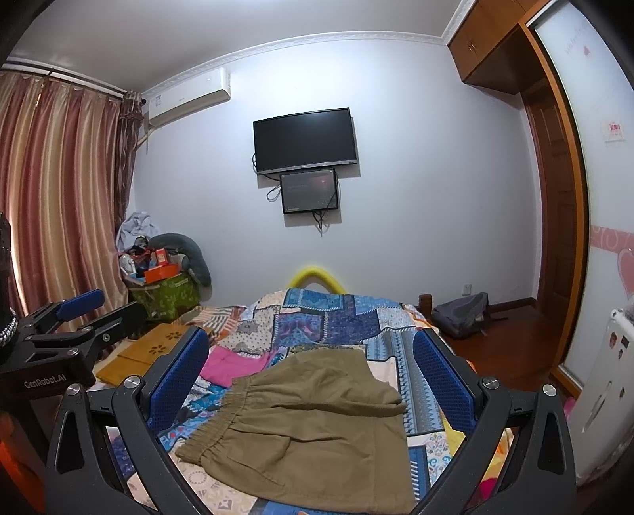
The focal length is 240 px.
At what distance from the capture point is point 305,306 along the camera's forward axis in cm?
100.5

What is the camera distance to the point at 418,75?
4.618 feet

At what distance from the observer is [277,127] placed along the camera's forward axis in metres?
1.59

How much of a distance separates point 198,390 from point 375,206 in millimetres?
1556

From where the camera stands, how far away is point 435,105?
1448mm

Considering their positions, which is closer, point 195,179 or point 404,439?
point 404,439

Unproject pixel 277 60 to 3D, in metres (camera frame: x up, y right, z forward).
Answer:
(1.687, -0.262, 1.518)

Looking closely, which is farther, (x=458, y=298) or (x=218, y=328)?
(x=458, y=298)

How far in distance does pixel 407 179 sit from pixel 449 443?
1.67 meters

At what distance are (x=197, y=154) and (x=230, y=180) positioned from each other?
1.397 ft

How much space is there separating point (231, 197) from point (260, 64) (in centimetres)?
120.7

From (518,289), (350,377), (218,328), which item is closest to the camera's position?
(350,377)

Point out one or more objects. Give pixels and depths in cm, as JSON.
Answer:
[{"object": "grey bag", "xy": [460, 313], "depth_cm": 145.8}]

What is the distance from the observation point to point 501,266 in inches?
63.84

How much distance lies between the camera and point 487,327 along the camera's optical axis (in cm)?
149.8

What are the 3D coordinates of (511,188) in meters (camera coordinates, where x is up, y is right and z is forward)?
(0.627, 1.719, 1.476)

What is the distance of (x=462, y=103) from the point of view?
1400mm

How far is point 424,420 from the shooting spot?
0.38m
